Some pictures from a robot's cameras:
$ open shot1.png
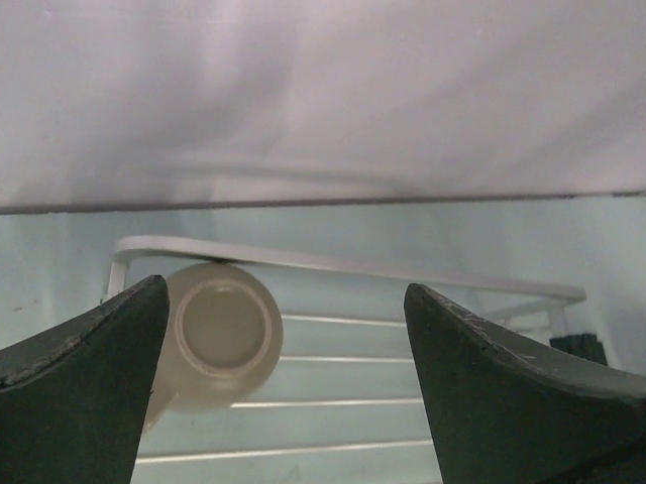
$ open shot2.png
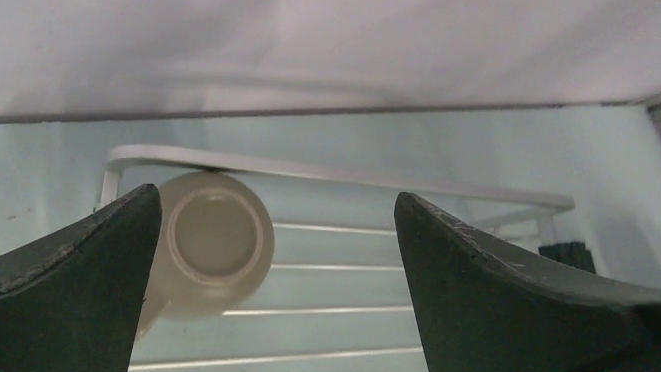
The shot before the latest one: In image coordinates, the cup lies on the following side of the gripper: left.
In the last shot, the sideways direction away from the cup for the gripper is right.
